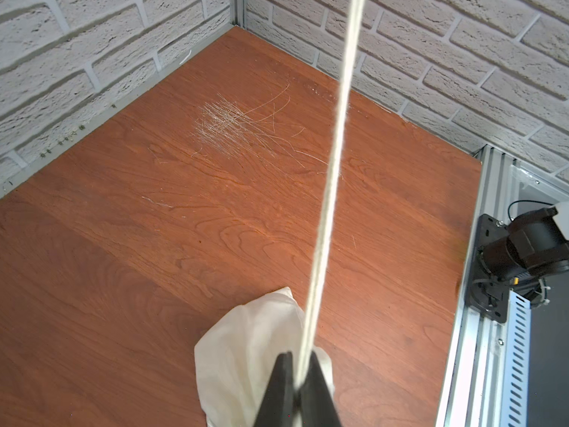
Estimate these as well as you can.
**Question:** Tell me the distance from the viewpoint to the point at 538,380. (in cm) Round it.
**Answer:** 38 centimetres

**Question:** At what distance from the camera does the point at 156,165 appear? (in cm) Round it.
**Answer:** 46 centimetres

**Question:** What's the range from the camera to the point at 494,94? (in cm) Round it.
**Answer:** 52 centimetres

